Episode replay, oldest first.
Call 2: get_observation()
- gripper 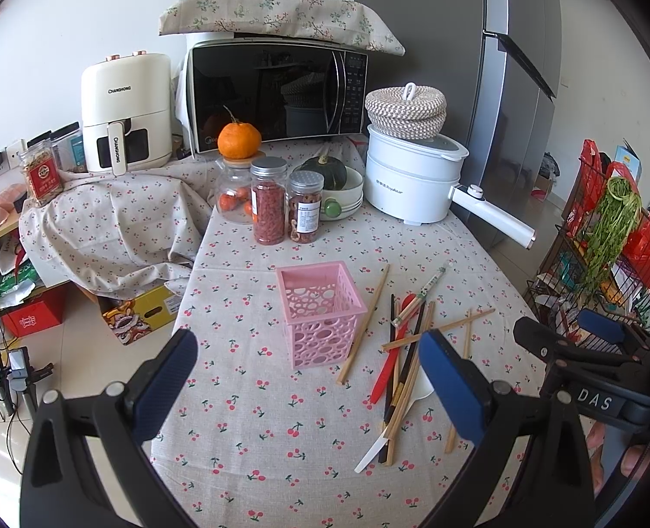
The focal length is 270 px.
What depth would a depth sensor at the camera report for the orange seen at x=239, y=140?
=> 16.4 in
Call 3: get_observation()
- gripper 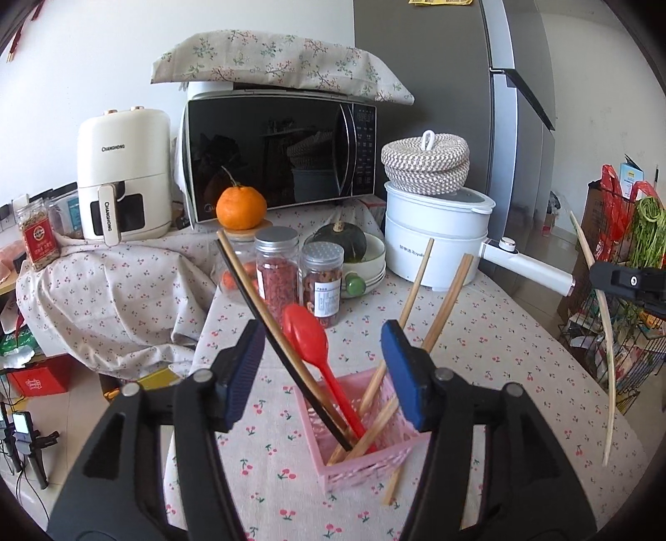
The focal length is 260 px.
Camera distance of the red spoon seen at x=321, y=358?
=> 6.7 in
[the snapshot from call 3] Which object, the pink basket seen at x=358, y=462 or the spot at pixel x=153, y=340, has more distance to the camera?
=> the spot at pixel x=153, y=340
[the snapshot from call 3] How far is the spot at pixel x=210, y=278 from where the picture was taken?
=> 20.9 in
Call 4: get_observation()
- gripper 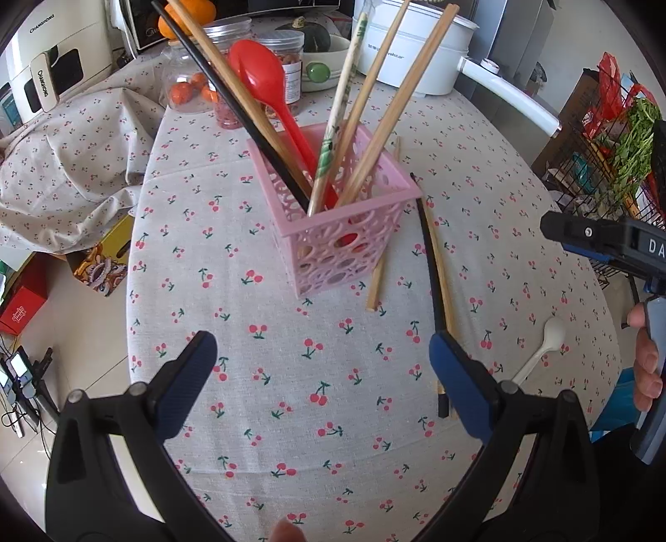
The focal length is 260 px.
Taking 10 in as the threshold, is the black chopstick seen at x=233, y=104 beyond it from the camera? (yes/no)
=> no
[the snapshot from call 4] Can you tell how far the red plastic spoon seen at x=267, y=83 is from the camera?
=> 4.4 in
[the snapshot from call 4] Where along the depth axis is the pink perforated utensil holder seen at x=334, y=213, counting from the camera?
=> 4.5 in
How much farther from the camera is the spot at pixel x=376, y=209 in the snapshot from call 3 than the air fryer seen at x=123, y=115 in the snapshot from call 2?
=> 16.2 in
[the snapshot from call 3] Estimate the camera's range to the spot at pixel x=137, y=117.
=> 13.7 in
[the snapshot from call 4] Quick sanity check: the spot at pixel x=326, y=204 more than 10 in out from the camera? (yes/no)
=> no
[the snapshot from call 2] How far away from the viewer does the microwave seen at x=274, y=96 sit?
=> 20.1 in
